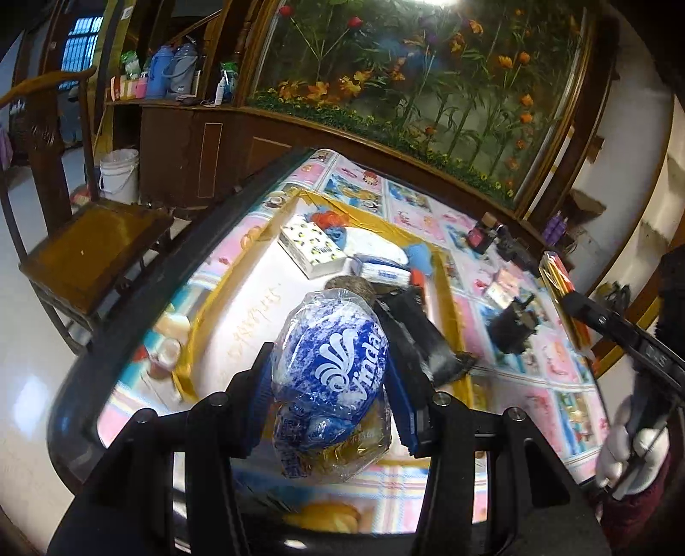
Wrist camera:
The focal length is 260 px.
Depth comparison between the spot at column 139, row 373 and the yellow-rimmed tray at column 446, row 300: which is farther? the yellow-rimmed tray at column 446, row 300
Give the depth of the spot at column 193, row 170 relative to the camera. 128.7 cm
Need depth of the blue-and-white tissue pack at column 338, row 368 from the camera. 9.0 cm
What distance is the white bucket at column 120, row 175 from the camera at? 118.6 cm
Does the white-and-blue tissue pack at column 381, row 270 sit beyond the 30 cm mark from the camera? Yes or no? no
